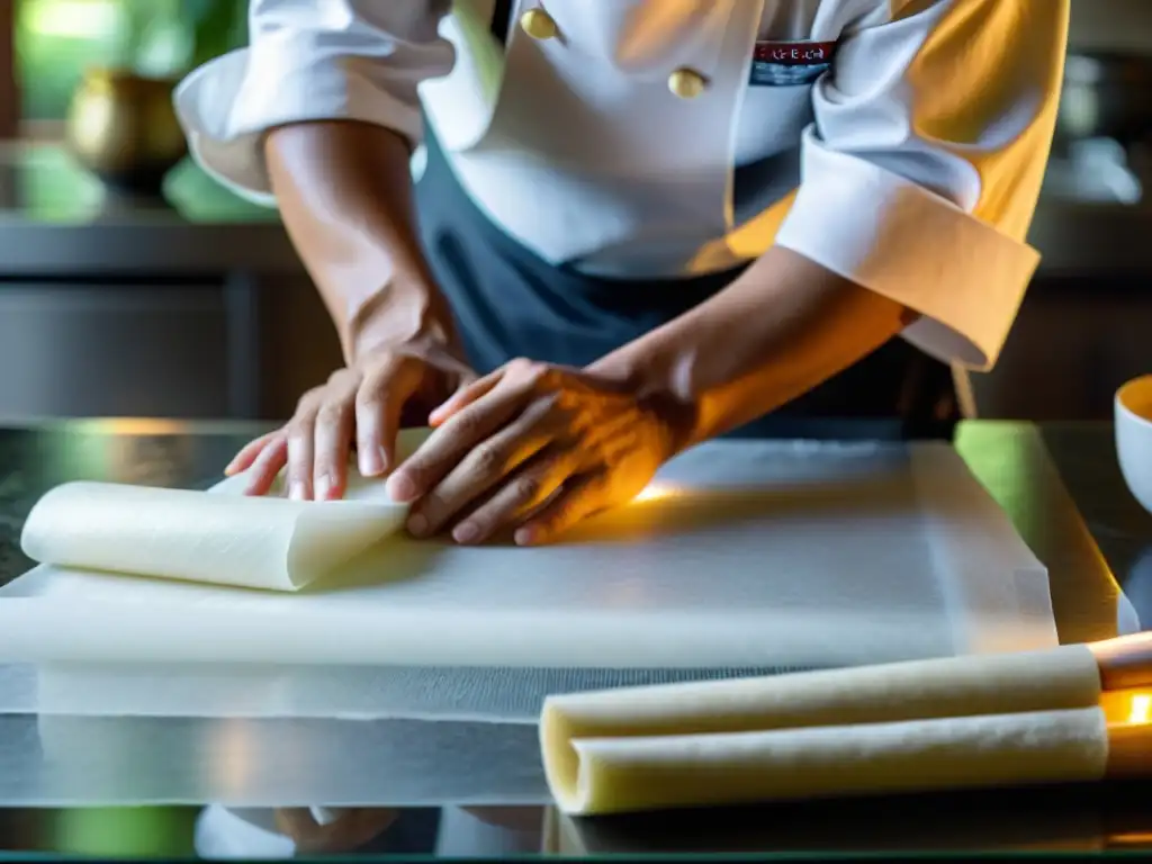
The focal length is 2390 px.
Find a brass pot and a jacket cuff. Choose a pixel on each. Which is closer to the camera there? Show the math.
Brass pot: at (126, 131), depth: about 260.4 cm
Jacket cuff: at (910, 252), depth: about 154.8 cm
Comparison: 154.8 < 260.4
Closer to the camera: jacket cuff
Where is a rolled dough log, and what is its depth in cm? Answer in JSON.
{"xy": [833, 763], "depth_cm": 105.3}
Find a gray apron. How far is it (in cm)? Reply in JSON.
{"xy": [632, 308], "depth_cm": 181.8}
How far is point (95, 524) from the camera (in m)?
1.297
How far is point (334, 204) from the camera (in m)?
1.648
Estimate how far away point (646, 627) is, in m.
1.239
